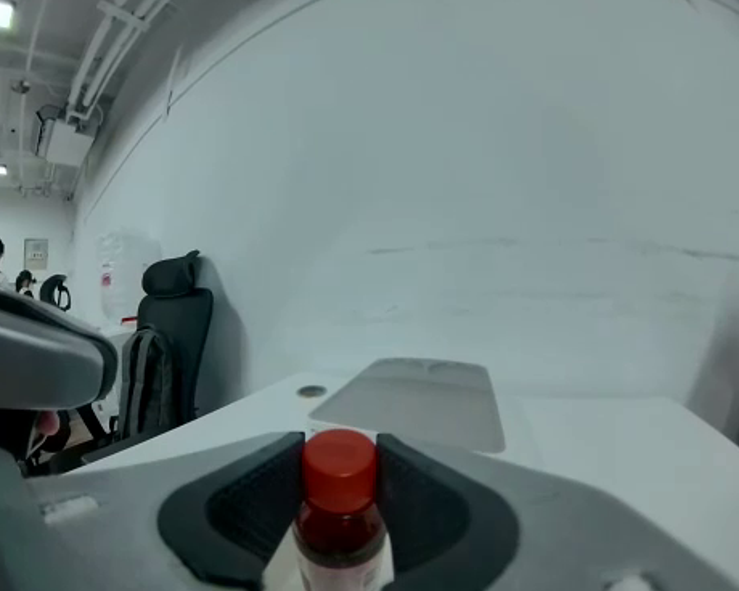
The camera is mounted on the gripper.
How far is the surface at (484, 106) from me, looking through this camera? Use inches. 18.4 inches
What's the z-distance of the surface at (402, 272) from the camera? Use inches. 21.5 inches
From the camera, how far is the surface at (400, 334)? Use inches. 21.7 inches
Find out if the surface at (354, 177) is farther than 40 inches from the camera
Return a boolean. false
